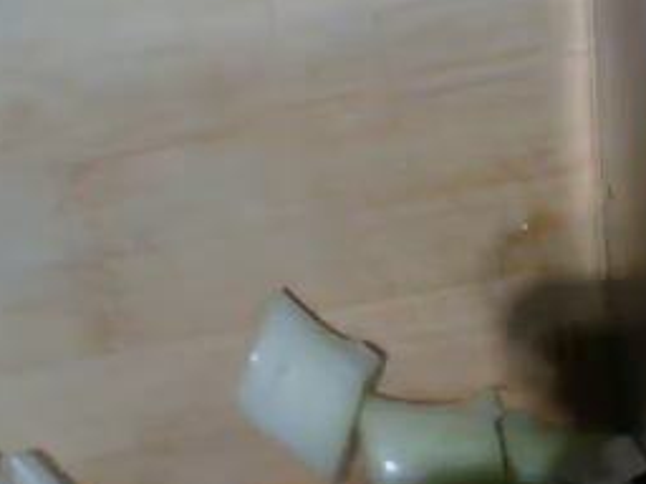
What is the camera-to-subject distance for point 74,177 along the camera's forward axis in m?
0.246

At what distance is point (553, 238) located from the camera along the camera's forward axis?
9.39 inches

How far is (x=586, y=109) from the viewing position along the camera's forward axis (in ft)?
0.772

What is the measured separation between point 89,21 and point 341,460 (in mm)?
105

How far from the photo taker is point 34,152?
0.808 ft

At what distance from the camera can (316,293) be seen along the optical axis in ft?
0.801

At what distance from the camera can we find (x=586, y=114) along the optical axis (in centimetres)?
23.6

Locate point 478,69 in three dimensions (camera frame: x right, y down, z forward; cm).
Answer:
(3.2, -3.6, 23.7)

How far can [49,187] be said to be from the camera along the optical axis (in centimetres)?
24.7

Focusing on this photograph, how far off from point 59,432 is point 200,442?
1.17 inches

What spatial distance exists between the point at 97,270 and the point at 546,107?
0.101m

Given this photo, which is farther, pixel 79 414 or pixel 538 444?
pixel 79 414

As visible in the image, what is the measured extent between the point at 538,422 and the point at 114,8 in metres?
0.123

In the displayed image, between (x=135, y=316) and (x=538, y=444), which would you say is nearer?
(x=538, y=444)

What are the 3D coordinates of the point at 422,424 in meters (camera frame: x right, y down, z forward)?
(0.020, 0.037, 0.234)

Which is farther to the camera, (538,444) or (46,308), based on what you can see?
(46,308)

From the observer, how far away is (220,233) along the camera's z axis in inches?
9.63

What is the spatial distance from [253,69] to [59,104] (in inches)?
1.61

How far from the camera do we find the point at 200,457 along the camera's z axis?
249 millimetres

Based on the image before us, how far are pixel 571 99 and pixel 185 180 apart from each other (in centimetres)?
8.3

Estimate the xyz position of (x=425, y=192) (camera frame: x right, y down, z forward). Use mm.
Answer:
(22, -10, 240)
